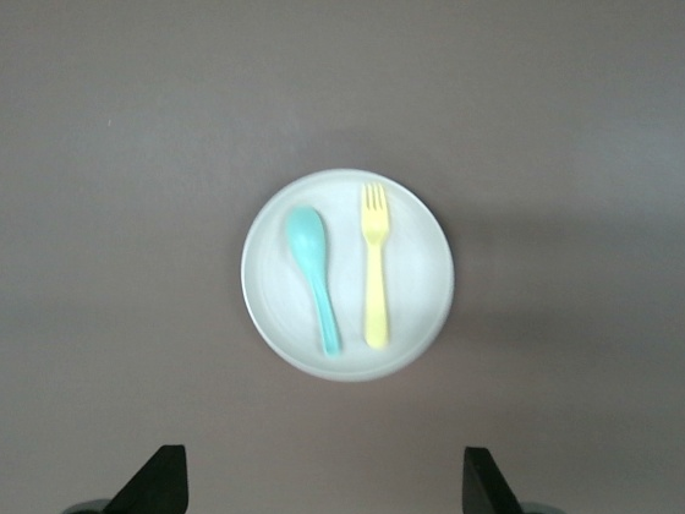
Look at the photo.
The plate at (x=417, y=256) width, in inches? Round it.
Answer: It measures about 8 inches.
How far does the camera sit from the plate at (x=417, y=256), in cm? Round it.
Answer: Approximately 45 centimeters.
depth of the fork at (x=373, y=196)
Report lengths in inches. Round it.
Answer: 17 inches, roughly.
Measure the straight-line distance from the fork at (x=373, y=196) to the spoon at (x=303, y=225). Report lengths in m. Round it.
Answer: 0.07 meters or so.
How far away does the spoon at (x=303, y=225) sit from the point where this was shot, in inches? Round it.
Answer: I'd say 17 inches.
